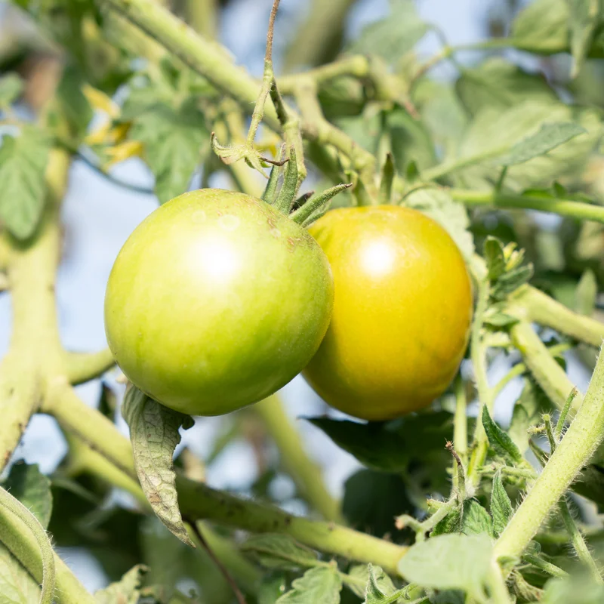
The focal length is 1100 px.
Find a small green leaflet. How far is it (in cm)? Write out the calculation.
Position in the image: (156, 455)
Opposite edges: (134, 386), (185, 543)
Span in the image = sqrt((185 - 134)^2 + (543 - 386)^2) = 165 px
Physical span: about 4.4 cm
Distance from the camera = focal length * physical span / span in the image = 1100 * 4.4 / 165 = 29.3 cm
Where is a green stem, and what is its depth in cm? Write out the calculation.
Position in the image: (218, 500)
Opposite edges: (43, 409), (396, 572)
Span in the image = sqrt((396 - 43)^2 + (572 - 409)^2) = 389 px
Physical span: about 12.1 cm
Distance from the camera = focal length * physical span / span in the image = 1100 * 12.1 / 389 = 34.2 cm
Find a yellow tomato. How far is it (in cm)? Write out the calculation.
Position in the image: (389, 311)
Opposite edges: (385, 418), (395, 207)
Span in the image = sqrt((395 - 385)^2 + (418 - 207)^2) = 211 px
Physical span: about 6.1 cm
Distance from the camera = focal length * physical span / span in the image = 1100 * 6.1 / 211 = 31.8 cm
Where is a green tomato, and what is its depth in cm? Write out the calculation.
Position in the image: (216, 302)
Opposite edges: (121, 365), (311, 238)
Span in the image = sqrt((311 - 121)^2 + (365 - 238)^2) = 229 px
Physical span: about 5.7 cm
Distance from the camera = focal length * physical span / span in the image = 1100 * 5.7 / 229 = 27.4 cm
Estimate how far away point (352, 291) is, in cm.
31.5
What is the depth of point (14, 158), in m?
0.409
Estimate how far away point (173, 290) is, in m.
0.272
